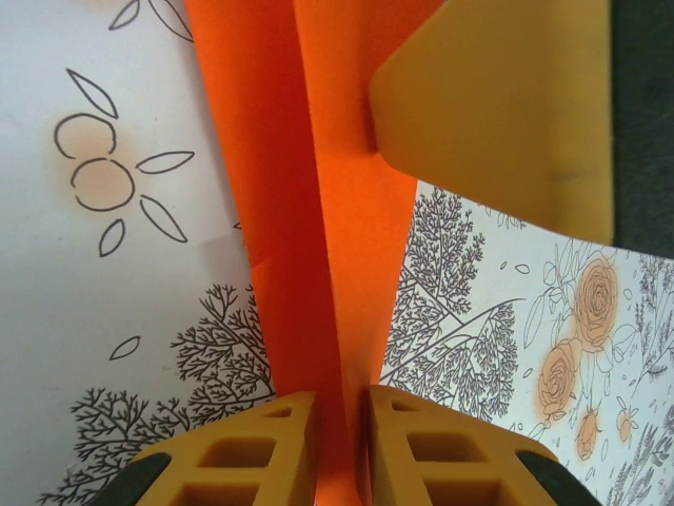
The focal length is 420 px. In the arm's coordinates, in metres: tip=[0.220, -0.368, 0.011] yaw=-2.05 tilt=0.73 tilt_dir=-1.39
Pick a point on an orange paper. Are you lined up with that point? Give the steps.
Orange paper: pixel (289, 67)
Where the gripper would land if lowered vertically: (340, 407)
Error right in the picture ~ -0.015 m
Error up in the picture ~ 0.071 m
Picture right, in the arm's axes = (cos(yaw), sin(yaw)) = (cos(-2.05), sin(-2.05)) = (-0.461, -0.887)
Picture up, in the arm's axes = (-sin(yaw), cos(yaw)) = (0.887, -0.461)
Move = error right * picture right + error up * picture up = -0.015 * (-0.461, -0.887) + 0.071 * (0.887, -0.461) = (0.070, -0.019) m
Goal = tip + move = (0.220, -0.368) + (0.070, -0.019) = (0.290, -0.387) m
Length of the move = sqrt(0.070**2 + (-0.019)**2) = 0.073 m
Lined up (within 0.02 m)? 0.073 >= 0.02, so no
